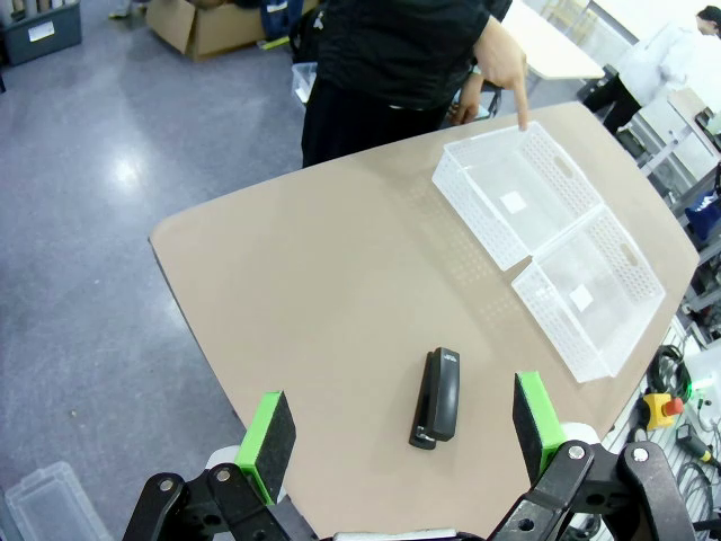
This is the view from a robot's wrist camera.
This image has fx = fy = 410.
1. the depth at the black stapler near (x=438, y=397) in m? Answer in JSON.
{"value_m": 0.43}
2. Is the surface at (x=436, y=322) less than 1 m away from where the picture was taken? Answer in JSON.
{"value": true}
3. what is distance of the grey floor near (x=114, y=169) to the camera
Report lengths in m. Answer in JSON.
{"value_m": 1.47}
